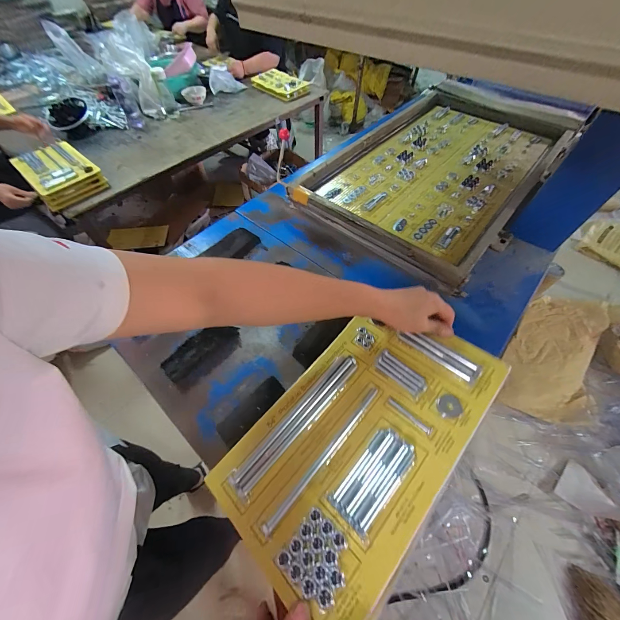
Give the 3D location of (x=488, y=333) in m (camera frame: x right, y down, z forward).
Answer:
(0.339, 0.044, 0.516)

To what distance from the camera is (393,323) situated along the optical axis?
0.39 meters

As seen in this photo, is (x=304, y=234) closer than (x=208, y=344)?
No

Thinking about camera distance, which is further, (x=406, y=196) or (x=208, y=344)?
(x=406, y=196)

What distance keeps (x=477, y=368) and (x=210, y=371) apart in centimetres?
43.4

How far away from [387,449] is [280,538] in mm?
160

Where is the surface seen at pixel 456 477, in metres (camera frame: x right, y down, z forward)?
(0.633, 0.725, 1.174)

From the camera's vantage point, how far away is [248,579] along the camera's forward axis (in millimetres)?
1050

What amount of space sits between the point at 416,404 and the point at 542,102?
1.25 meters

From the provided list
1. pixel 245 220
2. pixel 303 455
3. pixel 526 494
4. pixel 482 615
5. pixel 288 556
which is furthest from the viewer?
pixel 526 494

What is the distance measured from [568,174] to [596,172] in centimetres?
3.9

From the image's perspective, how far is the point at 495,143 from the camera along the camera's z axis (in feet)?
2.85

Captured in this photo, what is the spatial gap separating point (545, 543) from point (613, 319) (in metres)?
1.36

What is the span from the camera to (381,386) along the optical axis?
404mm

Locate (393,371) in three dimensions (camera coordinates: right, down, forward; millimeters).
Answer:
(125, 93, 408)

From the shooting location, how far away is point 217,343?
50.4 cm

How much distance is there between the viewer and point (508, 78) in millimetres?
949

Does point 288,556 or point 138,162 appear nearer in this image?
point 288,556

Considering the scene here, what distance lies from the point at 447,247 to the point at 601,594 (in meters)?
1.50

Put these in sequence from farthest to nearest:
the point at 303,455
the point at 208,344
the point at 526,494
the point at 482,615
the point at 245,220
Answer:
the point at 526,494, the point at 482,615, the point at 245,220, the point at 208,344, the point at 303,455

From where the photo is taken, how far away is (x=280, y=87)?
168.4cm

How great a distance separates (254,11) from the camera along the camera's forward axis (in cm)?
43.1

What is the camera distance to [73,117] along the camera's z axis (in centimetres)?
151.8
